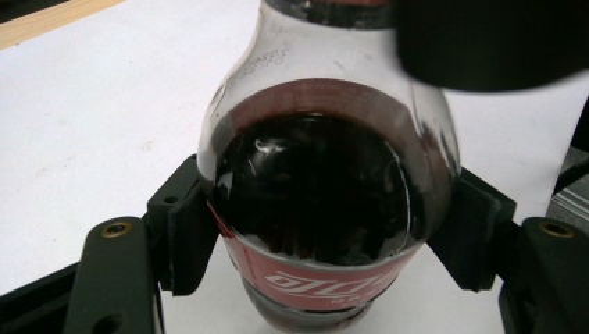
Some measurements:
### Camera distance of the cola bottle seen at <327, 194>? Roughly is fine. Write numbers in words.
Sixty-four millimetres.

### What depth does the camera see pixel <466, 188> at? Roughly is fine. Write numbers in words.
Eighty-one millimetres.

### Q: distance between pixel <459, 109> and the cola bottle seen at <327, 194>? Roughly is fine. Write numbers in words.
Two hundred seventy-nine millimetres.

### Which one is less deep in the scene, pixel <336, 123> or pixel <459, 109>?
Pixel <336, 123>.

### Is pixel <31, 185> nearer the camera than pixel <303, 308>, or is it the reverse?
Pixel <303, 308>.

